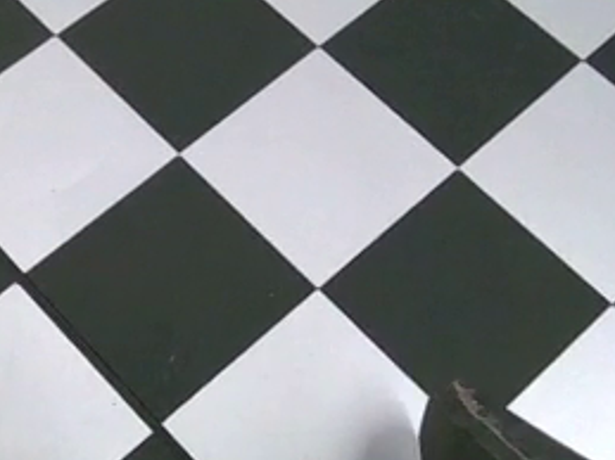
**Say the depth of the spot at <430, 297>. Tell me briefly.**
17.8 cm or so.

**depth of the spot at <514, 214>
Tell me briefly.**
Estimated at 18.7 cm.

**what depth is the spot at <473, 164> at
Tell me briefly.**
19.1 cm, roughly.

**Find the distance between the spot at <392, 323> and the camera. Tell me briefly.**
I'd say 17.5 cm.

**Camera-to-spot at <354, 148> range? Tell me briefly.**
Its depth is about 19.0 cm.

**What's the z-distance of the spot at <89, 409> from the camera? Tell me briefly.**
16.3 cm, roughly.

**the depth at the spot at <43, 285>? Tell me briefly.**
It's about 17.2 cm away.

